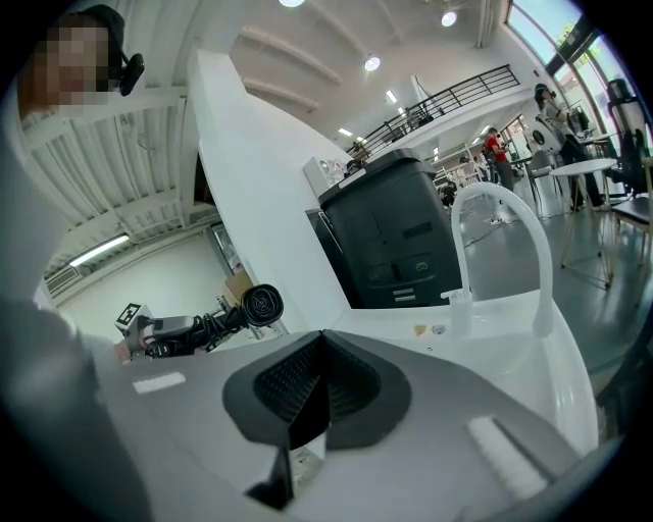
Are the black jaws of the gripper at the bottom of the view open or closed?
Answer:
Closed
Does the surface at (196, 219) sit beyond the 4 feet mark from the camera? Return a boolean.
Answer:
true
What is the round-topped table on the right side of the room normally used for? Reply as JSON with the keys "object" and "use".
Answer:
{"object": "round-topped table", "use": "holding things such as drinks or food while people sit or stand around it"}
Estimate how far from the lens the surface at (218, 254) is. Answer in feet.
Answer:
6.8 feet
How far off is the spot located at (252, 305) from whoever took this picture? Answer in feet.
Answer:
0.8 feet
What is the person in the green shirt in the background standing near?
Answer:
The shirt is red, not green; they're near tables and chairs.
